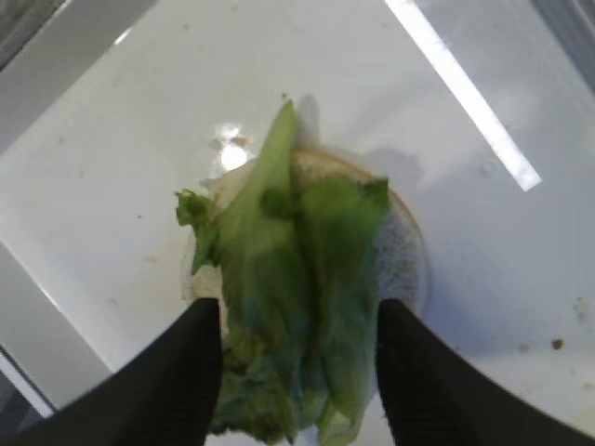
Where along the depth axis is the lettuce at (297, 280), counting from the camera? A rough figure will do.
5 inches.
Where along the depth axis is the spot at (291, 61), counting from the camera?
(A) 1 inch
(B) 3 inches
(C) 6 inches
(C) 6 inches
Where along the depth axis is the spot at (390, 318), counting from the camera?
(A) 4 inches
(B) 7 inches
(C) 10 inches
(D) 3 inches
(A) 4 inches
Where along the depth axis is the spot at (373, 307), counting from the camera?
(A) 18 inches
(B) 33 inches
(C) 5 inches
(D) 10 inches
(C) 5 inches
Where along the depth axis is the spot at (177, 44), counting from the camera?
(A) 19 inches
(B) 11 inches
(C) 33 inches
(D) 6 inches
(D) 6 inches
Where along the depth axis is the spot at (266, 41), counting from the camera?
(A) 17 inches
(B) 4 inches
(C) 6 inches
(D) 10 inches
(C) 6 inches
What is the depth value of the spot at (421, 74)?
(A) 6 inches
(B) 9 inches
(C) 14 inches
(D) 21 inches
(A) 6 inches
What's the distance from my viewpoint to the spot at (143, 173)?
(A) 7 inches
(B) 2 inches
(C) 4 inches
(A) 7 inches
